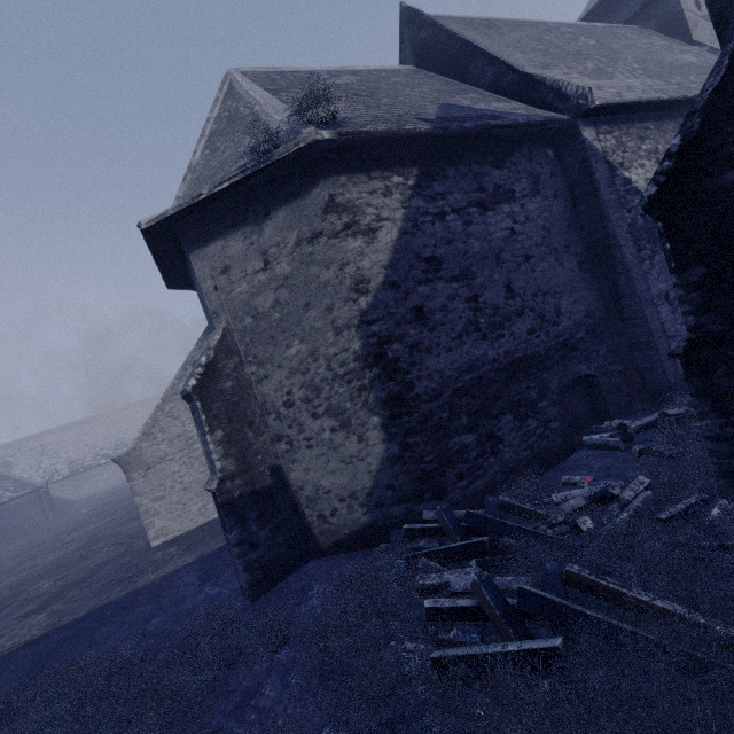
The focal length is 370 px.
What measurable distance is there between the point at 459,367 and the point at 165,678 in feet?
21.1

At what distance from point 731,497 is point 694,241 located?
3.14 meters

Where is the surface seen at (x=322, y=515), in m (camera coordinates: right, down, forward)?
(-0.88, 2.95, 7.28)

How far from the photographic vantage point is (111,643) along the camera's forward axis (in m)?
7.00

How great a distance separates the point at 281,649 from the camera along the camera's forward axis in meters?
5.16

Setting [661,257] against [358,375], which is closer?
[358,375]

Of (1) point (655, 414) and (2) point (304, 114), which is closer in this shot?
(2) point (304, 114)

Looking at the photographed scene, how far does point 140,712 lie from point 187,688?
1.76ft

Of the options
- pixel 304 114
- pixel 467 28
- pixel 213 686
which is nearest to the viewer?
pixel 213 686

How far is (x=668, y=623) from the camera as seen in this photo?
316cm

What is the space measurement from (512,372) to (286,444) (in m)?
4.79

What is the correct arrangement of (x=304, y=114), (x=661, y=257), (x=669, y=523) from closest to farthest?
(x=669, y=523) < (x=304, y=114) < (x=661, y=257)

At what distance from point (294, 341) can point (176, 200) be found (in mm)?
3884

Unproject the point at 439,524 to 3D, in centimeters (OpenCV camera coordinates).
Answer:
(121, 263, 611)

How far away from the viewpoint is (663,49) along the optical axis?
13.9m

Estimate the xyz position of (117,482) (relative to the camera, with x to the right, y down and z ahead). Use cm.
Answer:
(-2867, 1325, 4219)

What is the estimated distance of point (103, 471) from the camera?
41.8 meters

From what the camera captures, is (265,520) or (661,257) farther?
(661,257)

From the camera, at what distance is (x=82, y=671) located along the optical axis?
561 centimetres

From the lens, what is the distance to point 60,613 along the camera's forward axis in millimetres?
9508

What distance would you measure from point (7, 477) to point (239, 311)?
38.9 meters

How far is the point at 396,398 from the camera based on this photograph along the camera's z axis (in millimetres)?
6547

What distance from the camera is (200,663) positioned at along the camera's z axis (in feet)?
15.8
